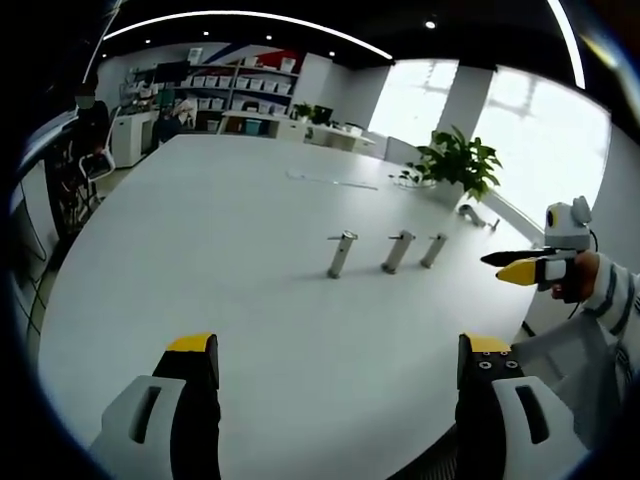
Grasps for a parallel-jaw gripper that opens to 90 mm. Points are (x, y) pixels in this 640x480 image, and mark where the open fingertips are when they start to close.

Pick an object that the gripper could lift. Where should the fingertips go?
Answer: [[314, 242], [364, 267]]

